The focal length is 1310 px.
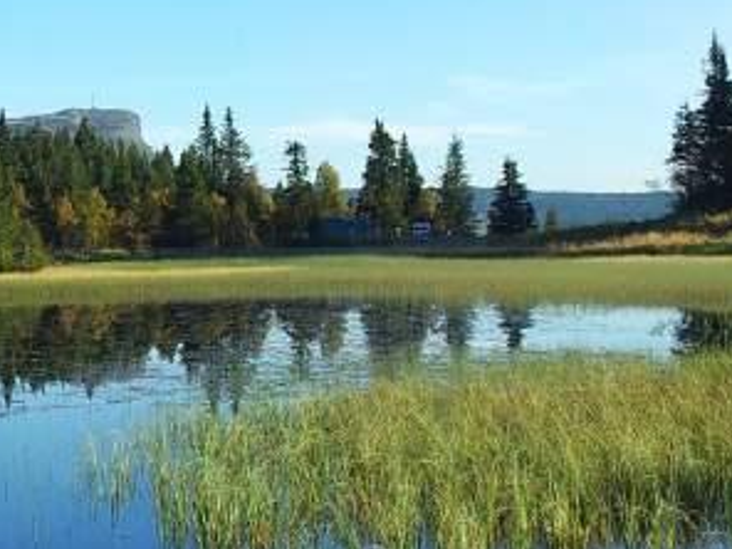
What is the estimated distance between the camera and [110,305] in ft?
186

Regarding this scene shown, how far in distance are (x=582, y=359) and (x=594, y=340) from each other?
7837mm

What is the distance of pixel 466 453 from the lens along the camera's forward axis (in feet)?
53.5

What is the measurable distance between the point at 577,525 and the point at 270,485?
153 inches

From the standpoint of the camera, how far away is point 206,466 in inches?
631

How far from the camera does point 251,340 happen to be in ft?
123

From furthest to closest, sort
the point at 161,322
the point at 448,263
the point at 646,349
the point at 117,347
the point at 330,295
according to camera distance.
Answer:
the point at 448,263 > the point at 330,295 > the point at 161,322 > the point at 117,347 > the point at 646,349

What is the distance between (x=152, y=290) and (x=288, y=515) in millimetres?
52128

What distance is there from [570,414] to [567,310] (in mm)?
26412

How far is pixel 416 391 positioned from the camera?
855 inches

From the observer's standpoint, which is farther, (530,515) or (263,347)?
(263,347)

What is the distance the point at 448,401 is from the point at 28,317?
32955mm

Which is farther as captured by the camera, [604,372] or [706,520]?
[604,372]

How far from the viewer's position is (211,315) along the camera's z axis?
48202mm

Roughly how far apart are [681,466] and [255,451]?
5.64 meters

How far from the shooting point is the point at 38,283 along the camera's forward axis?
75319mm

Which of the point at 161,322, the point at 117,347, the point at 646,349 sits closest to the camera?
the point at 646,349

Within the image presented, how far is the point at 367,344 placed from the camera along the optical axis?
33935 mm

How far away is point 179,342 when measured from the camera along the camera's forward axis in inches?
1491

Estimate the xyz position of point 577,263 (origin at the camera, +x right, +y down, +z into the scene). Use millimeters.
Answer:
(11348, -580, 70535)

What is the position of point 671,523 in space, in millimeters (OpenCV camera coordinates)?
(3223, 2626, 13807)

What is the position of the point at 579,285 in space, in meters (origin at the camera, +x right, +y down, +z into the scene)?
(8.97, 0.48, 55.07)

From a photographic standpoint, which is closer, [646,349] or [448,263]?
[646,349]
